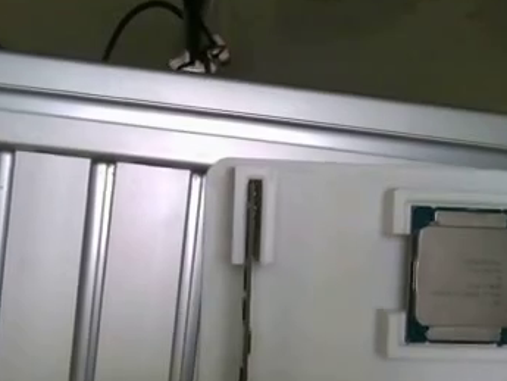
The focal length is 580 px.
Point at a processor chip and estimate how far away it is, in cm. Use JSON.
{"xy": [469, 252], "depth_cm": 21.7}
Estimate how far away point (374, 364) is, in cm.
22.9
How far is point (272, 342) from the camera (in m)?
0.23
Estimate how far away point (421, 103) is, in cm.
23.7
